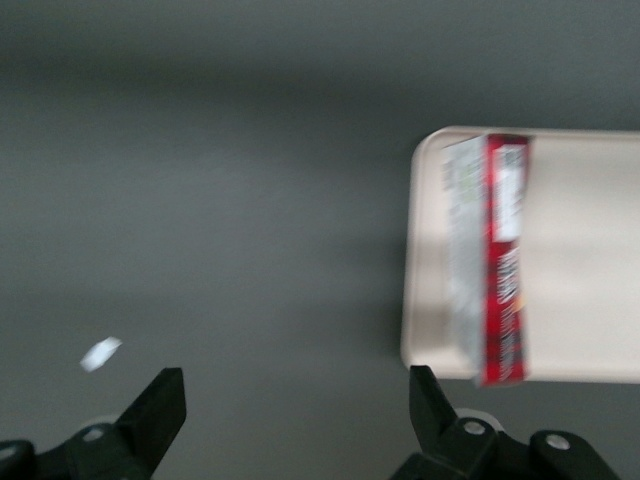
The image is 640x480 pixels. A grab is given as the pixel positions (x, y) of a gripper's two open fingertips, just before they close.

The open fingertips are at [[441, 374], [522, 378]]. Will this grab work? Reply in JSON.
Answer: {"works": false, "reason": "slips"}

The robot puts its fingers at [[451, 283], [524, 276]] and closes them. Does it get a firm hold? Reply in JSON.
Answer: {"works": true}

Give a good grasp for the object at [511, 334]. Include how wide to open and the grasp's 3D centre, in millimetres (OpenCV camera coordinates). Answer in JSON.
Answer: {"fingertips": [[447, 288], [531, 291]], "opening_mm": 77, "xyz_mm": [153, 41, 354]}

